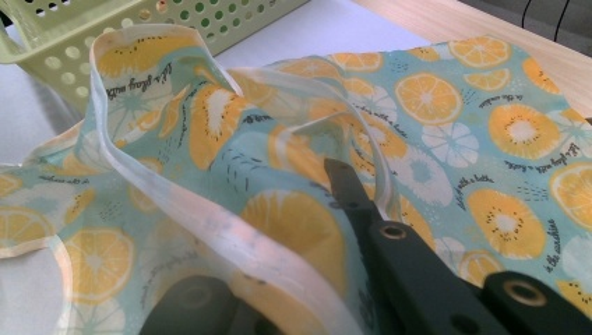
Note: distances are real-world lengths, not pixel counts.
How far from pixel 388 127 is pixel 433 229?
3.34 inches

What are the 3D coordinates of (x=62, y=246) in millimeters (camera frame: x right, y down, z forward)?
(-168, 57, 217)

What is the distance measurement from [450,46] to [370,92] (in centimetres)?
8.5

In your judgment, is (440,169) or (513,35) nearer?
(440,169)

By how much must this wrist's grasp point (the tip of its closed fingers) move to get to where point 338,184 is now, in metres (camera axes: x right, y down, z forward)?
(0.004, -0.001, -0.019)

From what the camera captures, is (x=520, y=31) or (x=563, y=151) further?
(x=520, y=31)

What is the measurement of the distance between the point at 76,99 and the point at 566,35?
1527mm

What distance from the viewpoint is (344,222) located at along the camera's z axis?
80 millimetres

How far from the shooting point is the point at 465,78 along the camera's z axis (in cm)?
24.9

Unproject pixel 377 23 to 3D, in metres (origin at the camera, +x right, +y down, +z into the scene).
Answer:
(0.085, -0.148, 0.311)

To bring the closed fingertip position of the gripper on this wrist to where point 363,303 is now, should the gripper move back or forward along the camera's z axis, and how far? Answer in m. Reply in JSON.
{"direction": "back", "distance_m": 0.044}

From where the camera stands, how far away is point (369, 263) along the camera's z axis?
7.1 centimetres

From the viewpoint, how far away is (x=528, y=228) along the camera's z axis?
0.193 meters

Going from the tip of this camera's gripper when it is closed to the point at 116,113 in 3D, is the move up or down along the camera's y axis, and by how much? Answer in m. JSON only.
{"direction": "up", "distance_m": 0.039}

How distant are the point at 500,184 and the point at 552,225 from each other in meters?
0.037

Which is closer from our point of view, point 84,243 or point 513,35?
point 84,243

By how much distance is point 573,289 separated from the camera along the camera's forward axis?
17.2 centimetres

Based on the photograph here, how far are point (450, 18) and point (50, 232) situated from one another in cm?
41.6

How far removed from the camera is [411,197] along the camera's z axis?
210 millimetres

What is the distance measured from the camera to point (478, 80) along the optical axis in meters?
0.246

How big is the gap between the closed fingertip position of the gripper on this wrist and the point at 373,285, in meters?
0.048

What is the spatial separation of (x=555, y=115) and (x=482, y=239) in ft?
0.371

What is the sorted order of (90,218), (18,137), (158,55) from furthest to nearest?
(18,137) > (90,218) > (158,55)

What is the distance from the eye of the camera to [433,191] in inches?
8.35

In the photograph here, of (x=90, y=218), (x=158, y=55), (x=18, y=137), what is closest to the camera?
(x=158, y=55)

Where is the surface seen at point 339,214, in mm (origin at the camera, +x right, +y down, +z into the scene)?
(12, 13, 81)

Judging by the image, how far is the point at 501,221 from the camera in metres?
0.198
